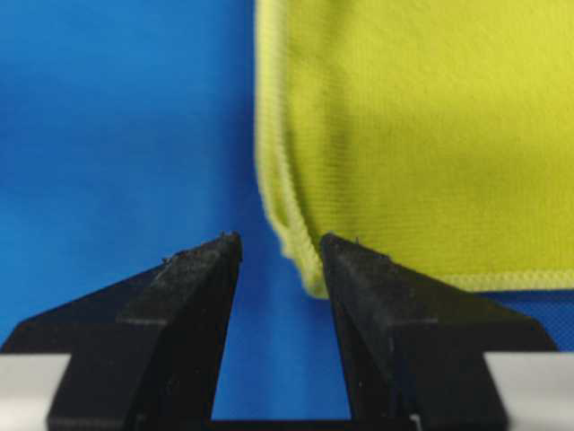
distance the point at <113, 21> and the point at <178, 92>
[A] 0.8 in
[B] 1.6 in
[B]
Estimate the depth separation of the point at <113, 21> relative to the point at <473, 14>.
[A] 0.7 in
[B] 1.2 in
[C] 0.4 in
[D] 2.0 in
[B]
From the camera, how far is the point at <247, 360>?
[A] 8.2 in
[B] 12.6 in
[A]
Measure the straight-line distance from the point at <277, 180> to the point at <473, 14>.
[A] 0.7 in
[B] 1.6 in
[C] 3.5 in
[C]
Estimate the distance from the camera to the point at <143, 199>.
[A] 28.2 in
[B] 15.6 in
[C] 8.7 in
[C]
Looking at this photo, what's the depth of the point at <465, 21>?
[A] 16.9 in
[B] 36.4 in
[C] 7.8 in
[C]
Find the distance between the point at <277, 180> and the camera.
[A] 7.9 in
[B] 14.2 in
[A]
